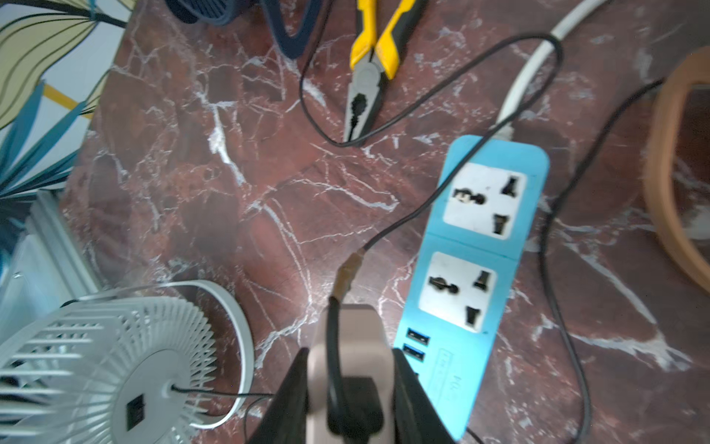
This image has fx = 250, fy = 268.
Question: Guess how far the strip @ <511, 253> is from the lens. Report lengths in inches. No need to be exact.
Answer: It's about 5 inches away.

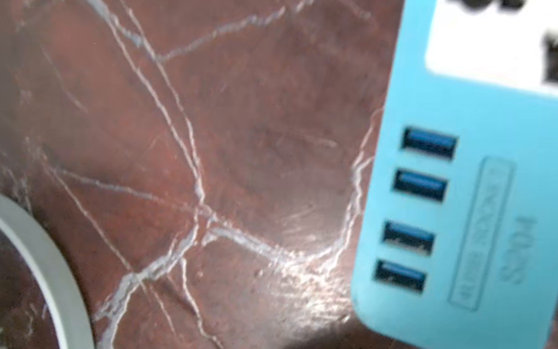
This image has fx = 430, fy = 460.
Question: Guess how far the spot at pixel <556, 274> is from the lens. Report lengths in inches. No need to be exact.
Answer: It's about 3 inches away.

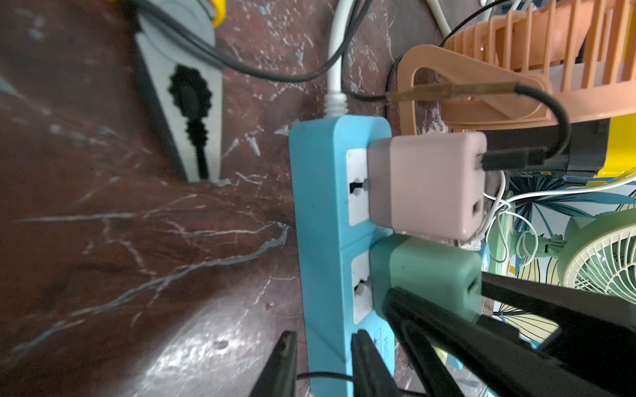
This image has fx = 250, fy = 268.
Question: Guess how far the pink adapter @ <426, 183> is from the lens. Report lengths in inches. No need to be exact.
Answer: It's about 4 inches away.

